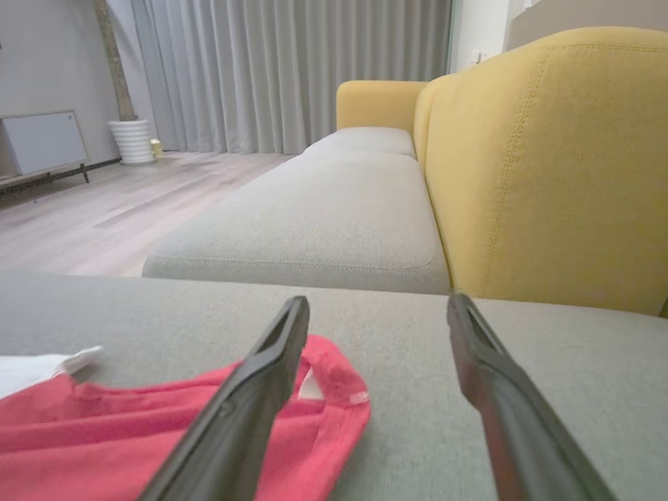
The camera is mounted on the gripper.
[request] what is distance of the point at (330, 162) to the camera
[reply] It's roughly 3.9 feet from the lens.
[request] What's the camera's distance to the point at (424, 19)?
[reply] 10.4 feet or so.
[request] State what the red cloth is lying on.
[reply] the grey sofa seat
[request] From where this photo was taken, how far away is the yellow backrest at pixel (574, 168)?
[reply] Looks like 1.3 feet.
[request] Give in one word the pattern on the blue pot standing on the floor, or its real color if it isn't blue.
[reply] white
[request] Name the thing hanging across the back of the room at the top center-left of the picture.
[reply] a curtain
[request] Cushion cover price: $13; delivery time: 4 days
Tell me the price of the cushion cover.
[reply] $13
